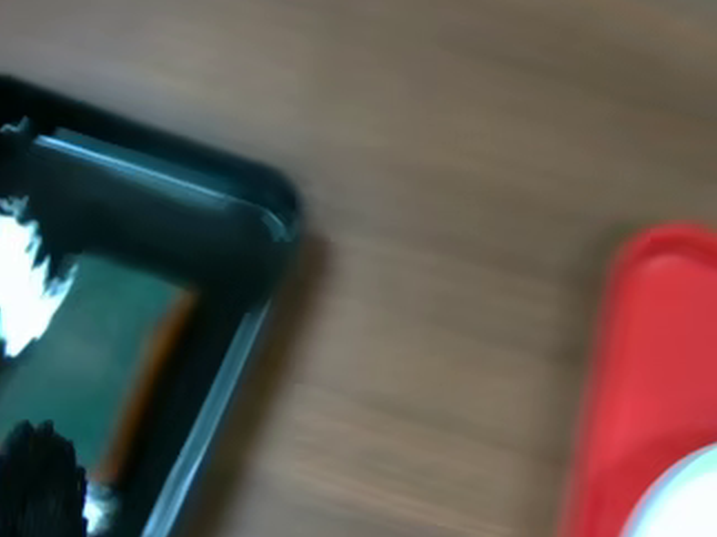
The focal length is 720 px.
### Would the NumPy slice img[:, img.shape[1] // 2:] include the green sponge?
no

### To measure how far the green sponge is from the gripper, holding the tape's zero end at the gripper, which way would the tape run as seen from the camera, left or right?
left

### If the two vertical halves of the frame changed places, would the part of the red tray near (x=627, y=396) be found to the left of the centre line?
yes

